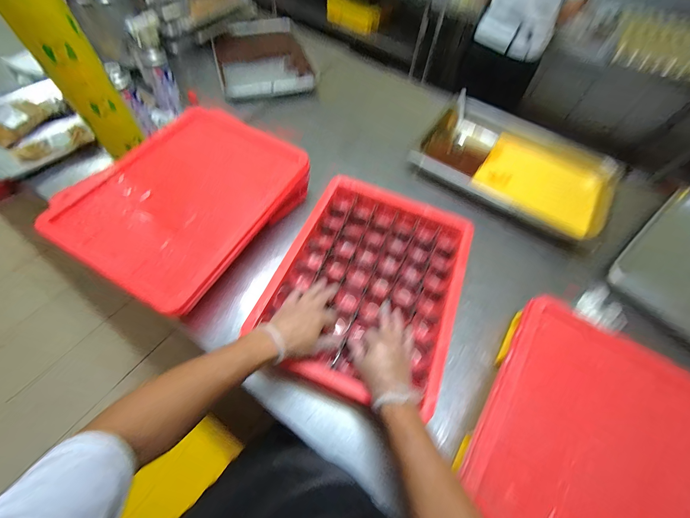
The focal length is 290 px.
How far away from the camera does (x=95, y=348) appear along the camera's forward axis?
1.562 meters

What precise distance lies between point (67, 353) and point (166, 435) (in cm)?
166.1

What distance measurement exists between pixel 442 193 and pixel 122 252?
32.02 inches

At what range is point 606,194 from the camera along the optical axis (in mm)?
820

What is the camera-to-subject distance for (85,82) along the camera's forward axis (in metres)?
0.615

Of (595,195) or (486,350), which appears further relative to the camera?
(595,195)

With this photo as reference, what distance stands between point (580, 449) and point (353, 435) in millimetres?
358

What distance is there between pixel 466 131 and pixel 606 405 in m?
0.804

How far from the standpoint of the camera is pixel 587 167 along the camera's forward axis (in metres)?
0.884

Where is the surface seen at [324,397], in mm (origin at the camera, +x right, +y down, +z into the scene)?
(-40, 263, 558)

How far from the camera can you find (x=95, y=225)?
60.6 cm

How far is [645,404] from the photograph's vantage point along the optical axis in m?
0.496

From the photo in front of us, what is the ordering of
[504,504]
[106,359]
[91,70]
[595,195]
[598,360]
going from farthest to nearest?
[106,359] → [595,195] → [91,70] → [598,360] → [504,504]

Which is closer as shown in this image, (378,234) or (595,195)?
(378,234)

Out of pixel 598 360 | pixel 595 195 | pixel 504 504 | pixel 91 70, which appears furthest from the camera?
pixel 595 195

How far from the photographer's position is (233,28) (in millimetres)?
1184

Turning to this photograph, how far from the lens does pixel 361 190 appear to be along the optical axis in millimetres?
732

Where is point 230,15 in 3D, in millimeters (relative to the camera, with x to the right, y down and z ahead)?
(-455, -965, 1159)

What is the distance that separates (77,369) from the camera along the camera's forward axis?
61.02 inches

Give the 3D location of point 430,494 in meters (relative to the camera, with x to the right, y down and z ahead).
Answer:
(0.107, 0.294, 0.366)

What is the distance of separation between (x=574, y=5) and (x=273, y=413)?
1864 mm

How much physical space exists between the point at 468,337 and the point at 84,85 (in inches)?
38.43

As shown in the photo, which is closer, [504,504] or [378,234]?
[504,504]
